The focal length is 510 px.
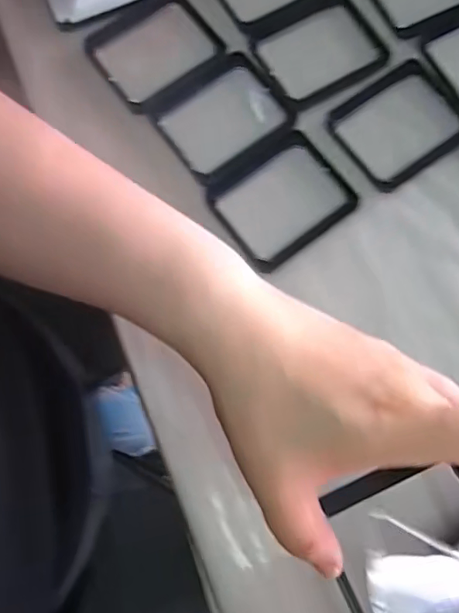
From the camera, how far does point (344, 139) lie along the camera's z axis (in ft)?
1.110

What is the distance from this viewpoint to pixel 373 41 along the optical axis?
362 millimetres

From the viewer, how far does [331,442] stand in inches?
7.55

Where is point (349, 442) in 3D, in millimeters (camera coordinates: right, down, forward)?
(44, 50, 191)

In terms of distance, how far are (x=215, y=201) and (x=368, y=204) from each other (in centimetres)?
9.6

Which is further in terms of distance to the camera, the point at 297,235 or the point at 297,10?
the point at 297,10

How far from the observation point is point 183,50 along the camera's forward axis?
13.72 inches

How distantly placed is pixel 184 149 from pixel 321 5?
151 millimetres

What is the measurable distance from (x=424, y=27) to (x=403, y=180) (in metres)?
0.122

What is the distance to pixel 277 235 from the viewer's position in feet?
1.061

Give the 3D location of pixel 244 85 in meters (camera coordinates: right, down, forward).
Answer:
(0.010, -0.149, 0.345)

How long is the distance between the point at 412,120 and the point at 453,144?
31 millimetres

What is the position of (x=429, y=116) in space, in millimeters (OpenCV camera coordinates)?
(133, -127, 348)

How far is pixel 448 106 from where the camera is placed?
35.2cm

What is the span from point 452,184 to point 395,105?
0.066 m

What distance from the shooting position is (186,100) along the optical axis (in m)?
0.341

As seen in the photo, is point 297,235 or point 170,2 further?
point 170,2

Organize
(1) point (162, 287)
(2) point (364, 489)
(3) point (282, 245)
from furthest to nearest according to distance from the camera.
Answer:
1. (3) point (282, 245)
2. (2) point (364, 489)
3. (1) point (162, 287)

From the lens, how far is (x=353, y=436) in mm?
191

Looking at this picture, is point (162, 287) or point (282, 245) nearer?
point (162, 287)

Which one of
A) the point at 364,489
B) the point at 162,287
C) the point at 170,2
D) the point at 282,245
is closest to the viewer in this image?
the point at 162,287

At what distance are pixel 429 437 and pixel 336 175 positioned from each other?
199 millimetres

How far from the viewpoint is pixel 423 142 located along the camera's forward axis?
0.343 metres
